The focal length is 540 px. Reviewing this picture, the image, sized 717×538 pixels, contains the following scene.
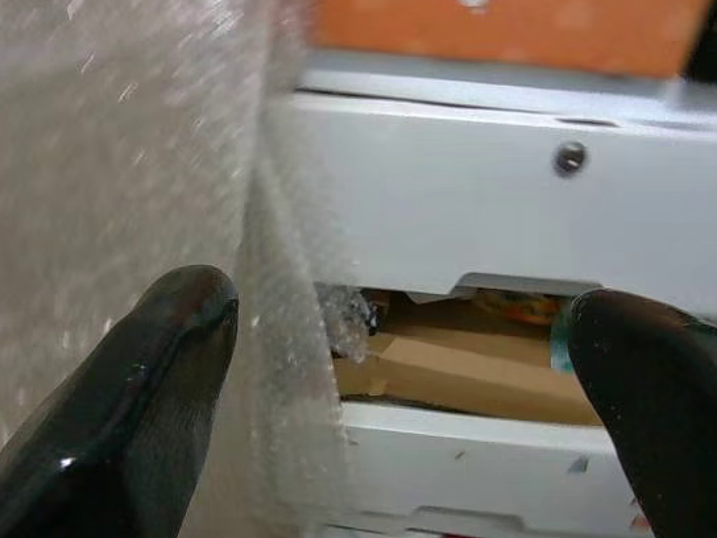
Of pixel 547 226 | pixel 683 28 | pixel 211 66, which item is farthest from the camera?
pixel 547 226

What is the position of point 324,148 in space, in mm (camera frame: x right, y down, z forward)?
(-22, -79, 352)

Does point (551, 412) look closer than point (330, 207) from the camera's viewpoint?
No

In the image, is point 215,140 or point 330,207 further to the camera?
point 330,207

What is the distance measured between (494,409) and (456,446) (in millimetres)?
51

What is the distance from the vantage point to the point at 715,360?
0.07m

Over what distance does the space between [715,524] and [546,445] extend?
0.45 m

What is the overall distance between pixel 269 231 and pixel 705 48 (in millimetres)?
280

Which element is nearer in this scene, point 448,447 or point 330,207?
point 330,207

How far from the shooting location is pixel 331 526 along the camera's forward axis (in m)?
0.78

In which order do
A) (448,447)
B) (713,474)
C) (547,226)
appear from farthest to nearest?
(448,447) → (547,226) → (713,474)

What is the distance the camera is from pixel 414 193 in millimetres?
366

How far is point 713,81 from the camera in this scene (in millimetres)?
318

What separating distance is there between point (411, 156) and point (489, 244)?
8.8 centimetres

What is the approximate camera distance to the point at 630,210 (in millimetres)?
357

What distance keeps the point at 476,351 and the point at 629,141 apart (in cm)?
24.0

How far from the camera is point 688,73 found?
0.32m

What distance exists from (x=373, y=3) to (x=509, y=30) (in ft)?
0.28

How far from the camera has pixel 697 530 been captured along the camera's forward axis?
0.07 m

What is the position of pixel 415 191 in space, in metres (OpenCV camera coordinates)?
(0.039, -0.052, 0.365)

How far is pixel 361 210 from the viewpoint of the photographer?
0.38 meters

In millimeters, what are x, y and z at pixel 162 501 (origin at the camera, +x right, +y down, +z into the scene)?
(-25, 30, 69)

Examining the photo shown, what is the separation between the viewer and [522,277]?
0.40 metres
